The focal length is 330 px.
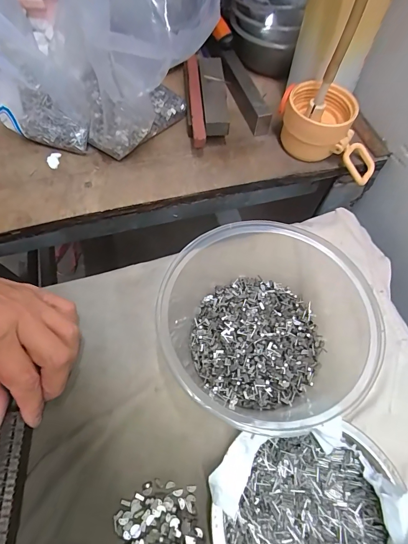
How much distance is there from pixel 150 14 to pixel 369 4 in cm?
17.5

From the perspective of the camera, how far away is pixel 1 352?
199 millimetres

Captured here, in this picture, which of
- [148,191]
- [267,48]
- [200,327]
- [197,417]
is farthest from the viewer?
[267,48]

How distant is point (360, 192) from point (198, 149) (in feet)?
0.640

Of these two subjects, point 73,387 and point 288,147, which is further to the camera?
point 288,147

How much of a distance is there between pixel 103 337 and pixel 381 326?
20.5cm

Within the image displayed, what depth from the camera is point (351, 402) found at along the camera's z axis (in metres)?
0.183

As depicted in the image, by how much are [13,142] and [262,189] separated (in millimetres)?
263

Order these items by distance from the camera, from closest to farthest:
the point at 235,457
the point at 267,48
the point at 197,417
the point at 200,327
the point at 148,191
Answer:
the point at 235,457
the point at 197,417
the point at 200,327
the point at 148,191
the point at 267,48

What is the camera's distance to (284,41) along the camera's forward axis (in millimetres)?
355

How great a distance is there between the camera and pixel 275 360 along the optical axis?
0.243 metres

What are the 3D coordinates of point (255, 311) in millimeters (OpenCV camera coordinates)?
(41, 31, 259)

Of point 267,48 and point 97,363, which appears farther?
point 267,48

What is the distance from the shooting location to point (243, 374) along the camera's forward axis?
24.6 centimetres

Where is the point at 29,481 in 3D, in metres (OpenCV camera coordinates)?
(-0.118, 0.141, 0.219)

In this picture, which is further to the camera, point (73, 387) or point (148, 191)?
point (148, 191)

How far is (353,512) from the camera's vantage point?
210mm

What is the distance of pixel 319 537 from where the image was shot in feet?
0.670

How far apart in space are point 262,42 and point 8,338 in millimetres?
376

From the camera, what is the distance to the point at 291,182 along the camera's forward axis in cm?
33.5

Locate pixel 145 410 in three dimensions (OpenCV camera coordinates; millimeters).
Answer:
(-43, 101, 238)

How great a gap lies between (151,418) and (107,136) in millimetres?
252

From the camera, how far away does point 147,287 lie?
29.4 centimetres
